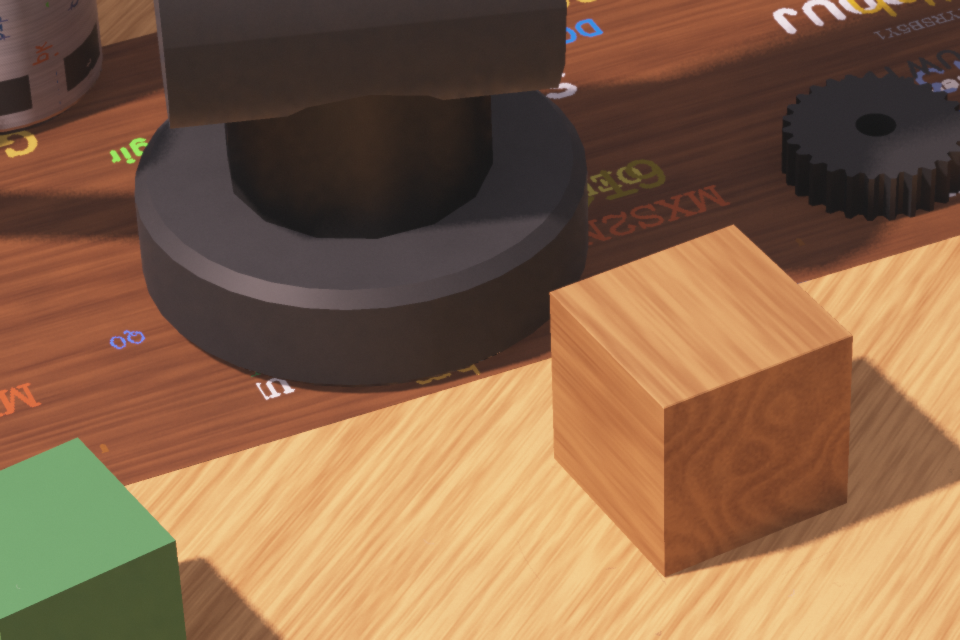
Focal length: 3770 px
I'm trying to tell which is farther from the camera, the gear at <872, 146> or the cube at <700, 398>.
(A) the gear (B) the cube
(A)
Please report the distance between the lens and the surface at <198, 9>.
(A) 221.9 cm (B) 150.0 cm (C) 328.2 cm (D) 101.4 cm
(D)
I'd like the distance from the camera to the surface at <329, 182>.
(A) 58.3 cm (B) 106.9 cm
(B)
